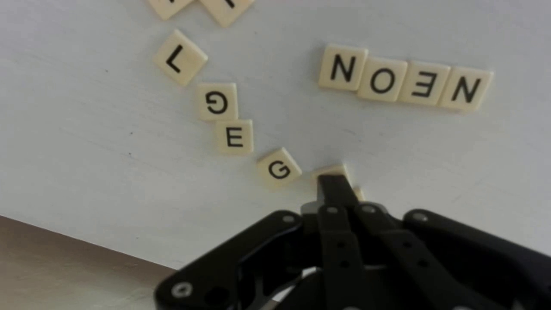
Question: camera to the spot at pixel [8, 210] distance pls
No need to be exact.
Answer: Approx. 20 cm

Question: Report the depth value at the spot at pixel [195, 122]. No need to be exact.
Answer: Approx. 16 cm

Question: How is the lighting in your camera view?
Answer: The lighting is soft and somewhat dim, but objects are still easy to make out.

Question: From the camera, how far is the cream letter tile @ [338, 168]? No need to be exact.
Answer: Approx. 17 cm

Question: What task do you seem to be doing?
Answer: Arranging letter tiles, perhaps to spell words

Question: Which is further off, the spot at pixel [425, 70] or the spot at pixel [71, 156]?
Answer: The spot at pixel [71, 156]

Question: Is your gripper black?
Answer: Yes, it's black

